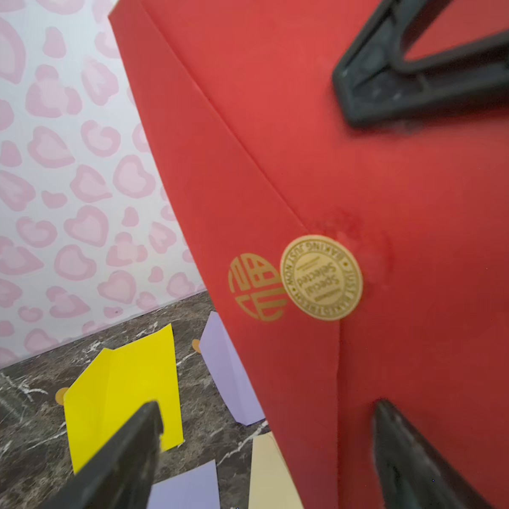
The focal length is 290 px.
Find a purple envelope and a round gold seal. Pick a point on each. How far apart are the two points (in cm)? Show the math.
Purple envelope: pixel (220, 356), depth: about 43.0 cm
Round gold seal: pixel (314, 250), depth: about 8.1 cm
Gap in the image plane: about 16.6 cm
Depth gap = 43.0 - 8.1 = 34.9 cm
Distance = sqrt(gap in the image plane^2 + depth gap^2) = sqrt(16.6^2 + 34.9^2) = 38.6 cm
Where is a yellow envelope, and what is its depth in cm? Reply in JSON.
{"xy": [130, 375], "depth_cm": 45.4}
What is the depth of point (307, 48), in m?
0.078
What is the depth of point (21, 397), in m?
0.468
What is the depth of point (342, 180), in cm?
7.7
